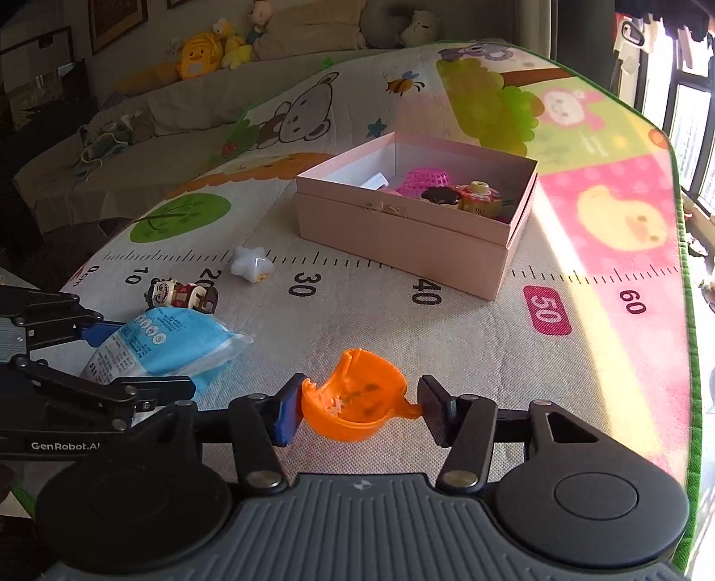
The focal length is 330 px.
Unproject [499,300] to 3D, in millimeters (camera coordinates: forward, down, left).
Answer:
(254, -1, -111)

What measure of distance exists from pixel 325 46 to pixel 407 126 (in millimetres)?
858

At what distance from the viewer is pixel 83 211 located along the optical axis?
1027 millimetres

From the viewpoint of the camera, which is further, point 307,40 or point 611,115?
point 307,40

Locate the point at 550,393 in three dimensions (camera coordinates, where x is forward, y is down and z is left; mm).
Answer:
(187, 60, -123)

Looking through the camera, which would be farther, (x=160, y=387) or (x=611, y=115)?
(x=611, y=115)

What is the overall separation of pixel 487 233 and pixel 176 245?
33.6 cm

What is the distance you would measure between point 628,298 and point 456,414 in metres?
0.26

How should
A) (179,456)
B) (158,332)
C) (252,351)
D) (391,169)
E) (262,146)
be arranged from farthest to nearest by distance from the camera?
1. (262,146)
2. (391,169)
3. (252,351)
4. (158,332)
5. (179,456)

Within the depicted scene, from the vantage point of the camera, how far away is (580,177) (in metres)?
0.36

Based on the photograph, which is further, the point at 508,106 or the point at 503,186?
the point at 508,106

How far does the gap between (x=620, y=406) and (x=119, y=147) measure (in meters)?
1.92

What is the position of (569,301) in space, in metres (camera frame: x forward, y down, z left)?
(0.250, 0.000, -0.180)

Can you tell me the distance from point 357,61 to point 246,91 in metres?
0.78

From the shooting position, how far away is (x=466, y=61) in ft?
1.59

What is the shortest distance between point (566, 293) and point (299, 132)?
0.68 meters

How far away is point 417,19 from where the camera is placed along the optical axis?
0.93 meters

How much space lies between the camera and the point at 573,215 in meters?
0.34

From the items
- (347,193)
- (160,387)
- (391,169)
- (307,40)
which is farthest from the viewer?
(307,40)

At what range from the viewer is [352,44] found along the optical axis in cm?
99.3

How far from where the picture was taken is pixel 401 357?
0.721 feet

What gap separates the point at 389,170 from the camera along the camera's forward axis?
1.421 feet

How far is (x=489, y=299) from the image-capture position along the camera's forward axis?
9.90 inches
